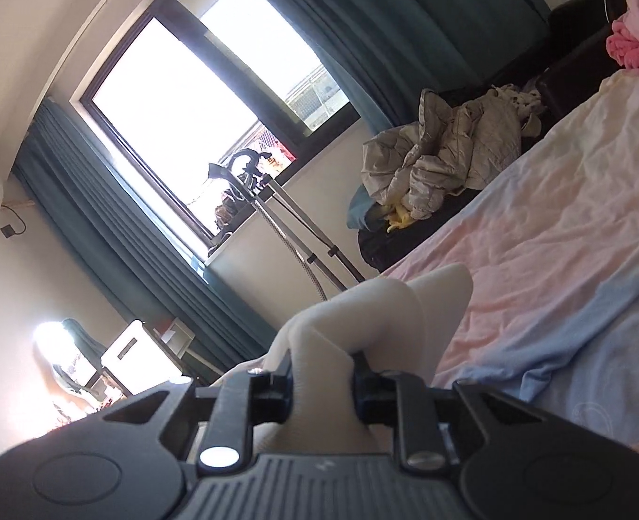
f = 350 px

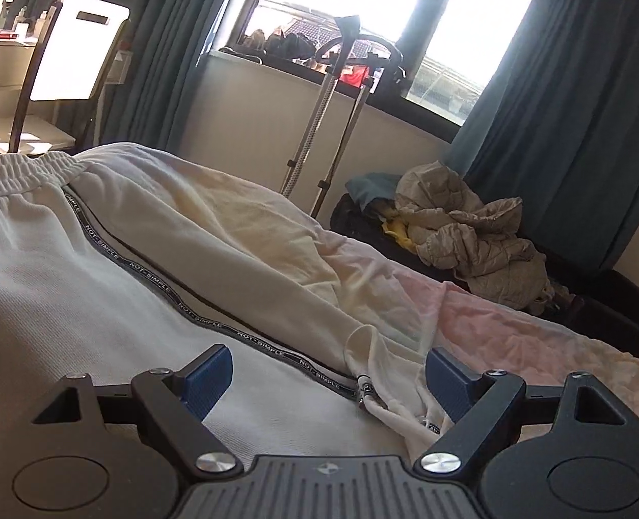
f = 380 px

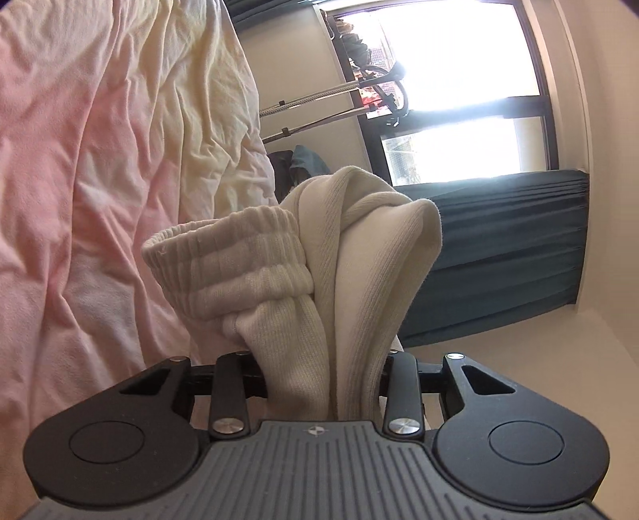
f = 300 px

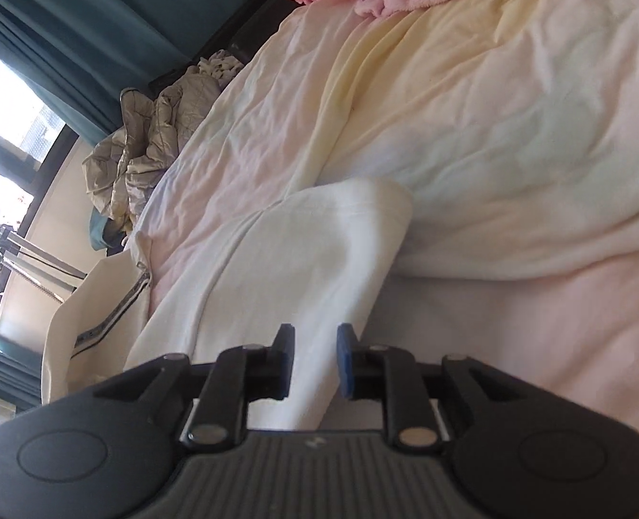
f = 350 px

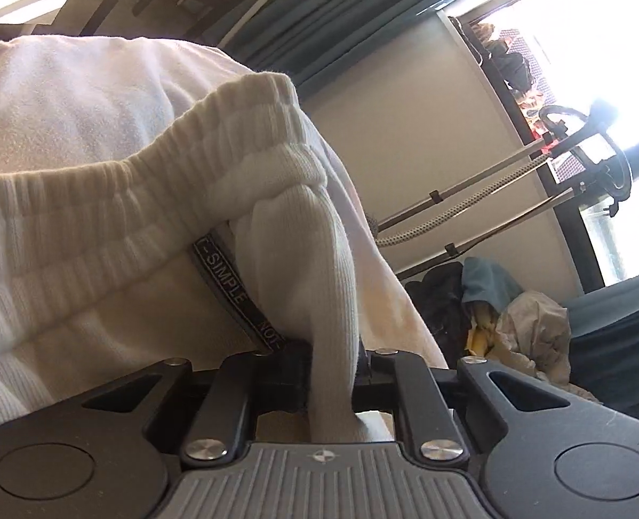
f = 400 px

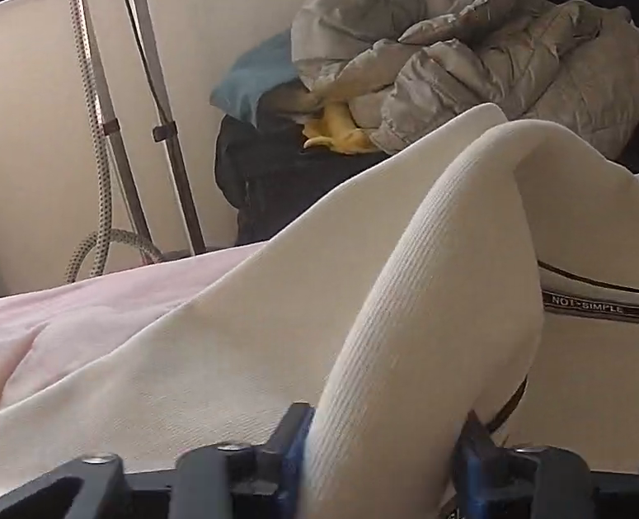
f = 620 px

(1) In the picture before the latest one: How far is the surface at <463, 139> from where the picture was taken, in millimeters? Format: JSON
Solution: {"value_mm": 1314}
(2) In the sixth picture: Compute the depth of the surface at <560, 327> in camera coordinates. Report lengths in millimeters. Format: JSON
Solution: {"value_mm": 297}
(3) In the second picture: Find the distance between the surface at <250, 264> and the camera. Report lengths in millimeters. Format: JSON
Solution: {"value_mm": 336}
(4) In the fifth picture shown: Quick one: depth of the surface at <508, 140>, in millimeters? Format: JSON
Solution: {"value_mm": 1254}
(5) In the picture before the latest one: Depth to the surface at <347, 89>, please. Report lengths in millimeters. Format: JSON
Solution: {"value_mm": 1430}
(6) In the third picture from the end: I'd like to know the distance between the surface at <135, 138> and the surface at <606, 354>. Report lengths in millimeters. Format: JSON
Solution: {"value_mm": 1288}
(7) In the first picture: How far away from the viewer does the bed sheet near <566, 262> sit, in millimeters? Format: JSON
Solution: {"value_mm": 339}
